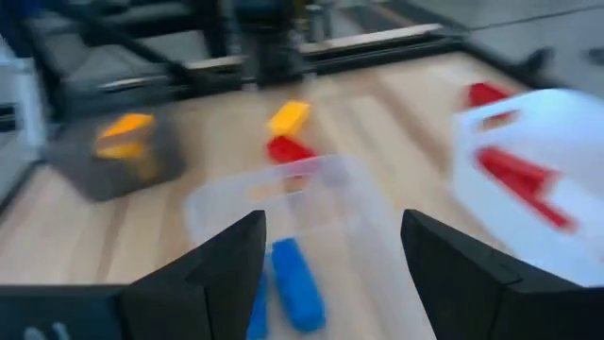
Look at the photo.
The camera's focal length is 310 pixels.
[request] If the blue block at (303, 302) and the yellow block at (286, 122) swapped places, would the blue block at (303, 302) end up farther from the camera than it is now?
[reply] yes
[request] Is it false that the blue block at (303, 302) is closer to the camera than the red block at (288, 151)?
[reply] no
